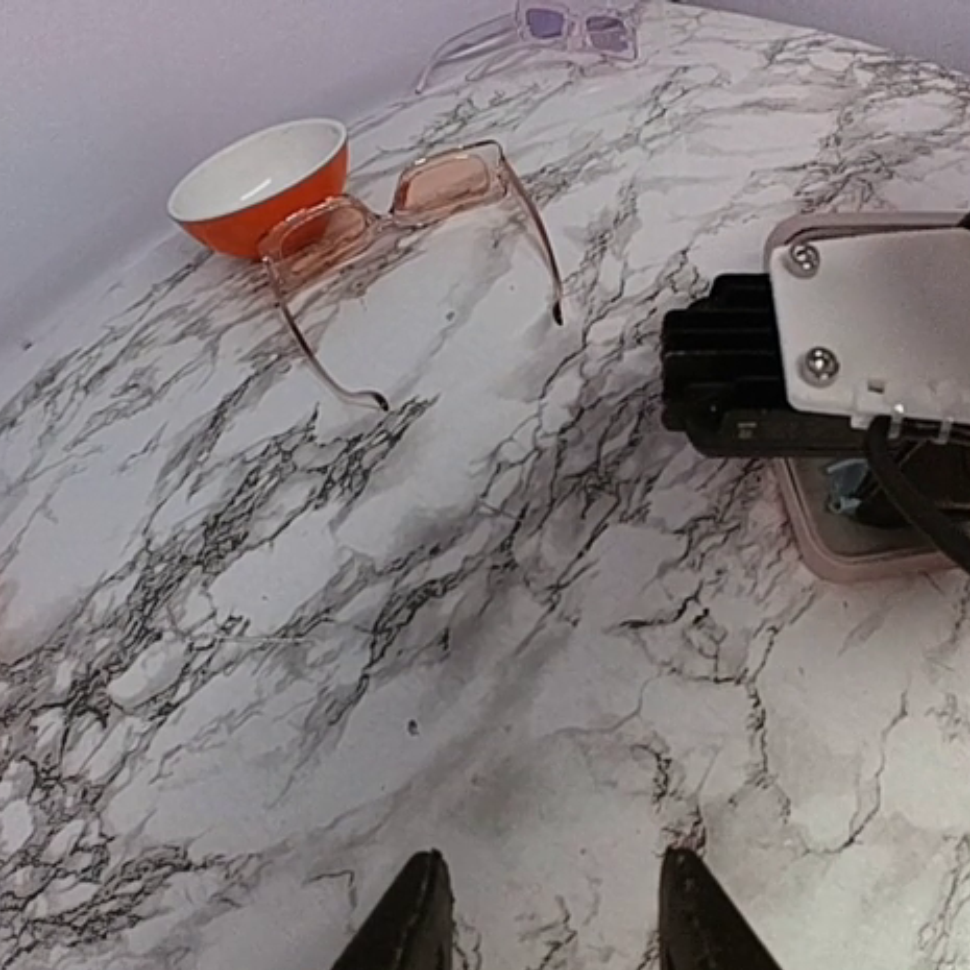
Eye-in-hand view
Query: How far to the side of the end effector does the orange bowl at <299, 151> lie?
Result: My estimate is 163 millimeters to the left.
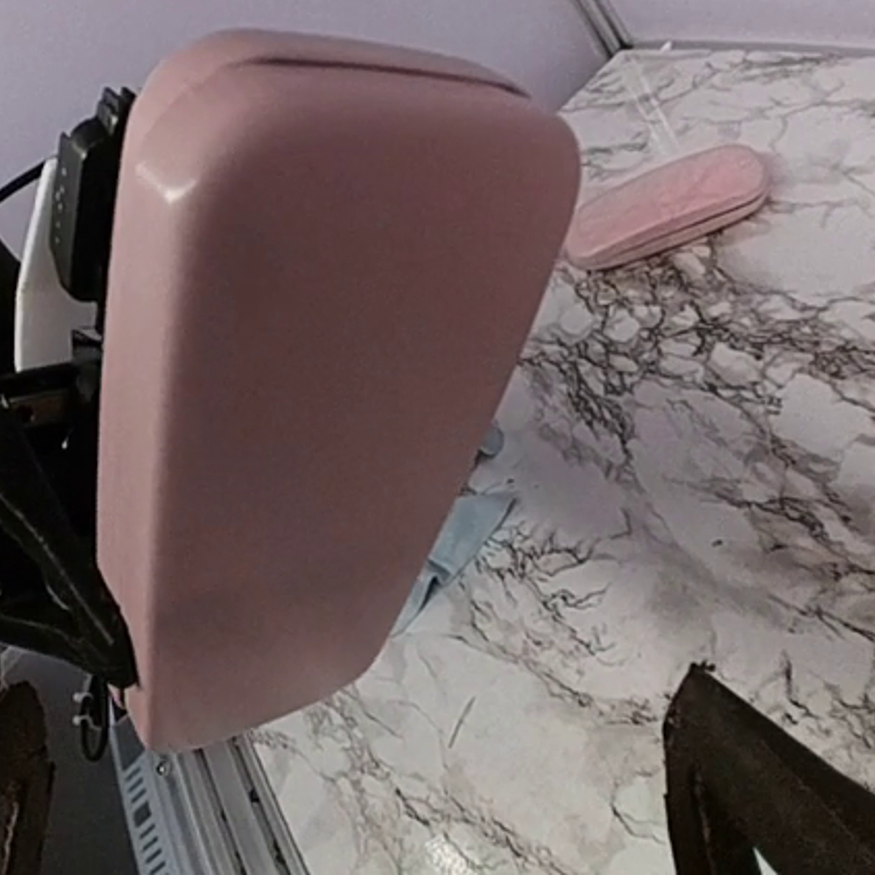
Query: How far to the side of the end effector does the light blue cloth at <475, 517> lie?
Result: My estimate is 78 millimeters to the right.
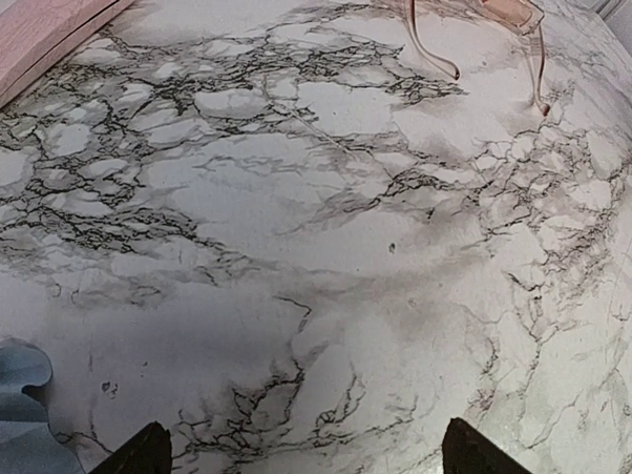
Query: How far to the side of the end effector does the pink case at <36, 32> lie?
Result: My estimate is 157 millimeters to the left.
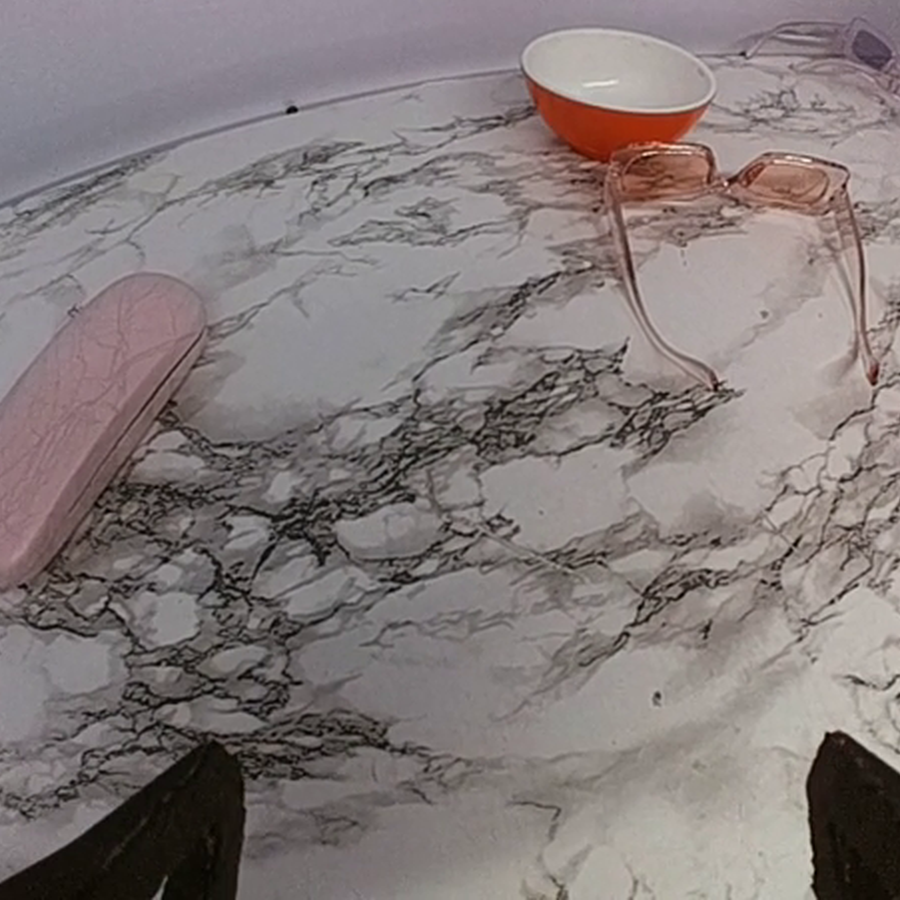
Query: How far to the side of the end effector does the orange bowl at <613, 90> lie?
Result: My estimate is 60 millimeters to the right.
